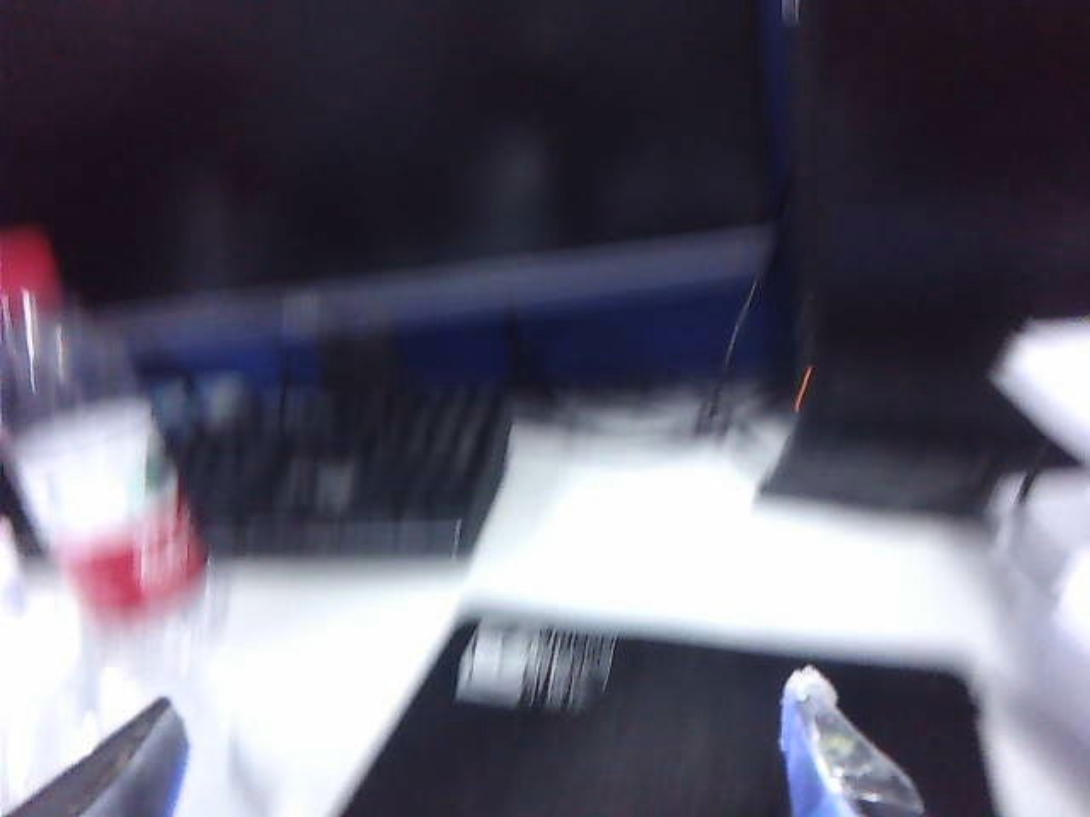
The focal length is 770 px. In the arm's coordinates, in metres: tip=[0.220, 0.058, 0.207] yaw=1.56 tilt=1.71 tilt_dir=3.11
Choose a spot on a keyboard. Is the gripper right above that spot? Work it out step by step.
Keyboard: at (300, 468)
Going straight down, the gripper lands: below the picture
Error right in the picture ~ -0.187 m
Error up in the picture ~ 0.369 m
Picture right, in the arm's axes = (cos(yaw), sin(yaw)) = (cos(1.56), sin(1.56)) = (0.011, 1.000)
Picture up, in the arm's axes = (-sin(yaw), cos(yaw)) = (-1.000, 0.011)
Move = error right * picture right + error up * picture up = -0.187 * (0.011, 1.000) + 0.369 * (-1.000, 0.011) = (-0.371, -0.183) m
Target = tip + move = (0.220, 0.058) + (-0.371, -0.183) = (-0.151, -0.125) m
Length of the move = sqrt((-0.371)**2 + (-0.183)**2) = 0.414 m
Lined up (within 0.02 m)? 0.414 >= 0.02, so no
